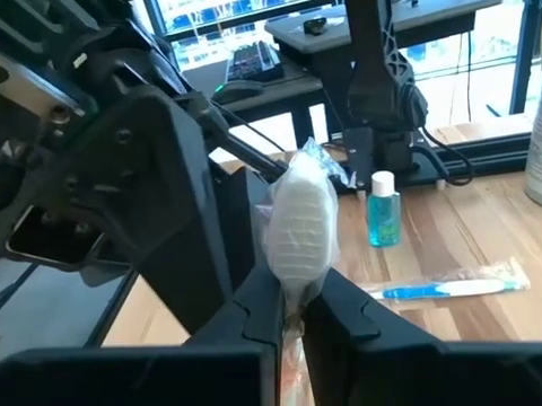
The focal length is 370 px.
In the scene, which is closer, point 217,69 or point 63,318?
point 217,69

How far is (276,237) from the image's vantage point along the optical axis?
82mm

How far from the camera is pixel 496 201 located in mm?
461

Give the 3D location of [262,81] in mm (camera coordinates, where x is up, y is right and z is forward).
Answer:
(302, -22, 907)

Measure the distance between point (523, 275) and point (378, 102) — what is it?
0.24 m

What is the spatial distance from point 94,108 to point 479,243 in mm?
414

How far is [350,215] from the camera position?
497 mm

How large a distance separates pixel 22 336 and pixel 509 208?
1900 mm

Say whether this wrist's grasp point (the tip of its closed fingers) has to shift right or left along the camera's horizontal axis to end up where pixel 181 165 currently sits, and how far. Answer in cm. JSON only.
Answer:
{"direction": "left", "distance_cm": 3.5}

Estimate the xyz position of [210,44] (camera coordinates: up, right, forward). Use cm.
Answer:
(139.8, -53.3, 319.3)

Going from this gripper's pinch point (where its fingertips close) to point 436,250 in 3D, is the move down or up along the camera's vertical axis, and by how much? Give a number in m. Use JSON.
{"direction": "down", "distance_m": 0.035}

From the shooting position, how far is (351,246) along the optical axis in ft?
1.46

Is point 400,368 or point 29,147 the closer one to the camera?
point 400,368

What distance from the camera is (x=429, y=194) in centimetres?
50.3

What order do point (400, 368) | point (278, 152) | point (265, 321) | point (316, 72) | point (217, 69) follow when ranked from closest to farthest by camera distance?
point (400, 368) → point (265, 321) → point (278, 152) → point (316, 72) → point (217, 69)

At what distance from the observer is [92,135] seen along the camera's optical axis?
0.11 meters

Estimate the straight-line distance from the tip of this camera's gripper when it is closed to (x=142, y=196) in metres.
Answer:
0.06

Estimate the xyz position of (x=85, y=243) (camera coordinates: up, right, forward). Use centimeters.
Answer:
(-1.8, -8.5, 16.5)

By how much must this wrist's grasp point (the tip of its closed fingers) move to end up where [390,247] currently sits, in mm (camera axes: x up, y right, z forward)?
(-33, 132, 322)

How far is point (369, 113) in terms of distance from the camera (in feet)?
1.56

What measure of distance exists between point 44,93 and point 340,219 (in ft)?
1.40

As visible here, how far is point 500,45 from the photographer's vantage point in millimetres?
2659

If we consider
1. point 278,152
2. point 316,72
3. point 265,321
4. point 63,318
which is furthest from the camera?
point 63,318

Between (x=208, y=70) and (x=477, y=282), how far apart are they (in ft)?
3.56

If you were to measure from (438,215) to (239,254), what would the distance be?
0.38 m

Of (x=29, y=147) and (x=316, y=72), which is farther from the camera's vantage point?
(x=316, y=72)

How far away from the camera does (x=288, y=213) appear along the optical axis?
81 mm
